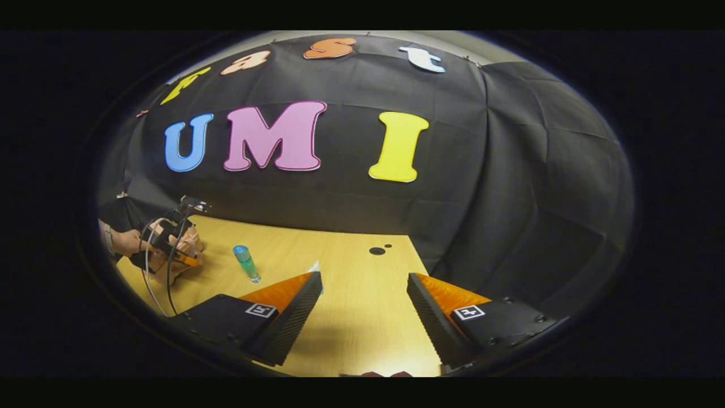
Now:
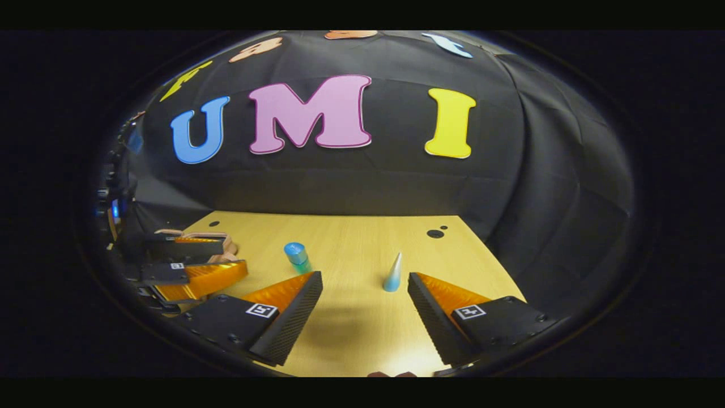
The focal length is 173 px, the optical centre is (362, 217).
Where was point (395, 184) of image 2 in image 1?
[341, 204]
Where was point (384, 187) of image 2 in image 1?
[331, 207]
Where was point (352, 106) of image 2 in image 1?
[306, 133]
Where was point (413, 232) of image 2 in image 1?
[357, 248]
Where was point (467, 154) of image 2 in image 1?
[412, 178]
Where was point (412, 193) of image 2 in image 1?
[358, 213]
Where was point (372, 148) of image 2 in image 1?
[321, 171]
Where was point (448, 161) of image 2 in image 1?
[393, 184]
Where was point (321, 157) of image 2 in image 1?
[279, 177]
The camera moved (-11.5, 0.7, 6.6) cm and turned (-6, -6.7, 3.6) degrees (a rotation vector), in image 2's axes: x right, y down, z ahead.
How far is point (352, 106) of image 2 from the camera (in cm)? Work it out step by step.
Same point in image 1: (306, 133)
Lens distortion: too large to triangulate
Depth by eye ≈ 35.9 cm
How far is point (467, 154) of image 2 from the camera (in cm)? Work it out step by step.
Same point in image 1: (412, 178)
Lens distortion: too large to triangulate
Depth by eye ≈ 44.1 cm
